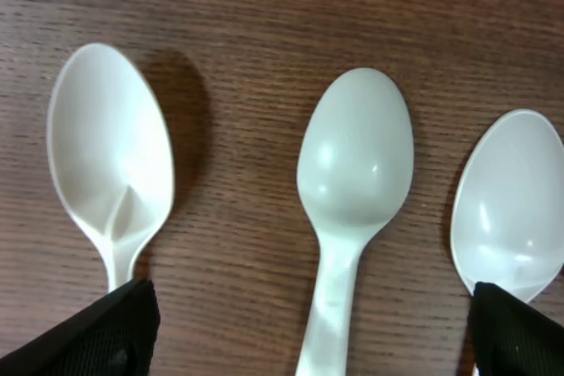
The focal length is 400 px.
Question: fingers to the white spoon at <109, 143> how far
Answer: ~2.9 inches

